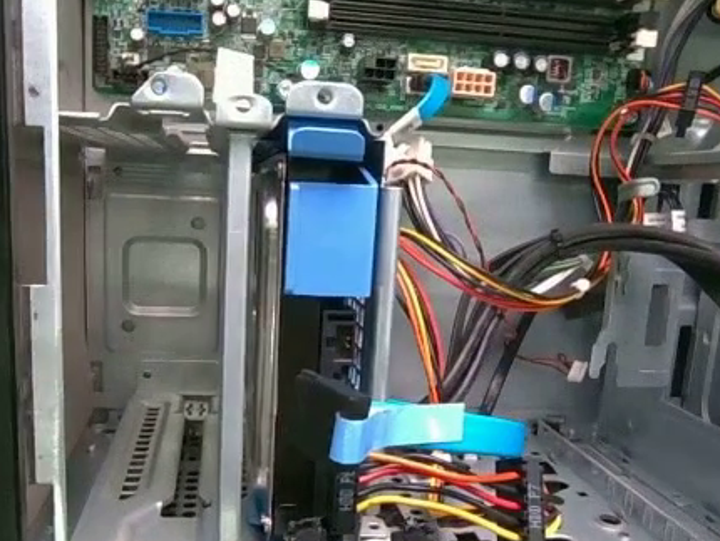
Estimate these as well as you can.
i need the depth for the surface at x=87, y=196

290 mm

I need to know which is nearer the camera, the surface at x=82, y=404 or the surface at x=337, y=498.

the surface at x=337, y=498

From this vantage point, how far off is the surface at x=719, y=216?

274 mm

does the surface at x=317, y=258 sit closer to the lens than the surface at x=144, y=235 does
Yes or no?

yes

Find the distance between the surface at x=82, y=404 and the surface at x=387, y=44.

200 mm

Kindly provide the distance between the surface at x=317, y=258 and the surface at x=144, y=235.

168 mm

